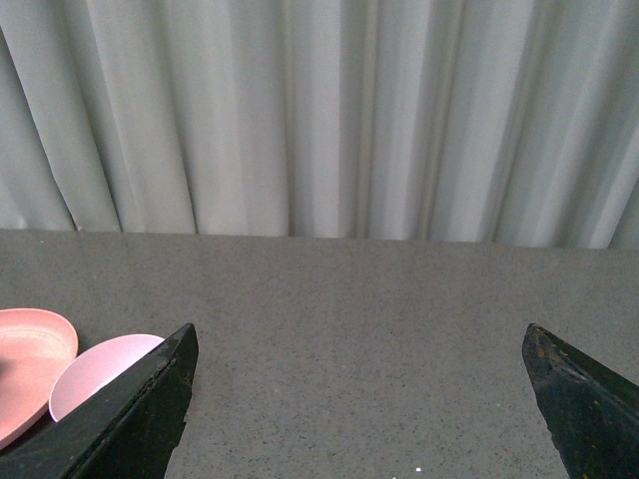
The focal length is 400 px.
Centering the claw on the plate located at <107, 359> means moving it 0.24 meters left and 0.26 meters down.
The axial distance from the jaws to the plate located at <107, 359> is 0.24 meters.
